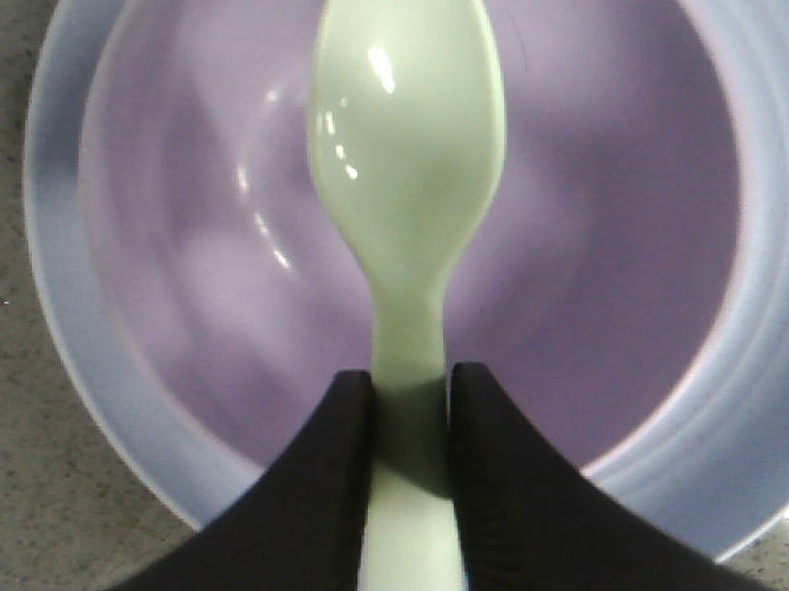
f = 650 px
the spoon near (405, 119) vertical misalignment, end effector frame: up by 2.0 inches
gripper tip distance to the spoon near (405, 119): 2.1 inches
